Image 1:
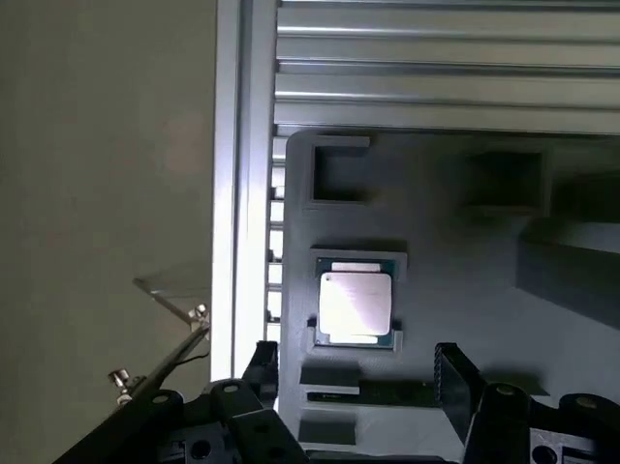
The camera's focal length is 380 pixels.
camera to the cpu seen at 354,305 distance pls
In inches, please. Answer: 8.7 in.
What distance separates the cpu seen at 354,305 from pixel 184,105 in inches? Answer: 40.0 in.
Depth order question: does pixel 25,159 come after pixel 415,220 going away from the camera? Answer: Yes.
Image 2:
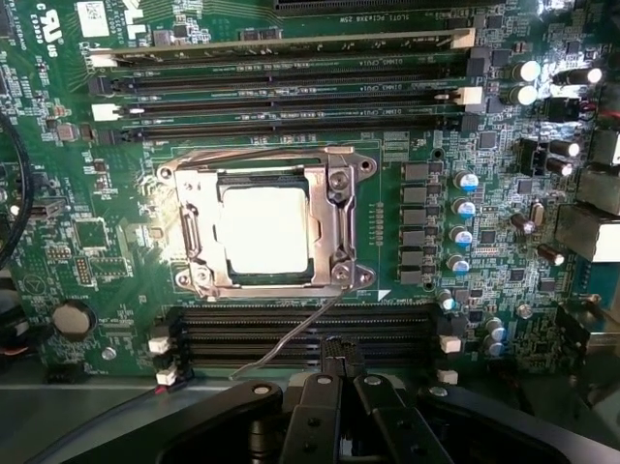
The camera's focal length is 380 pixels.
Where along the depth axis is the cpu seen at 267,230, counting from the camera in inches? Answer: 7.0 in.
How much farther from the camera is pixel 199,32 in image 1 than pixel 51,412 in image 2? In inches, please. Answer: 33.8 in.
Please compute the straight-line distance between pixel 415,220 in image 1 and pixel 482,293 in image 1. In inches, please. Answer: 2.4 in.
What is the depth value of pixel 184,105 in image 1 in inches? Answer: 42.2 in.
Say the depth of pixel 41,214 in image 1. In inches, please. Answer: 43.5 in.
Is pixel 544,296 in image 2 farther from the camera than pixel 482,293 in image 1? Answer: No.
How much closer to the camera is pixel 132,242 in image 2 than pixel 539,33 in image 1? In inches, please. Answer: 1.3 in.
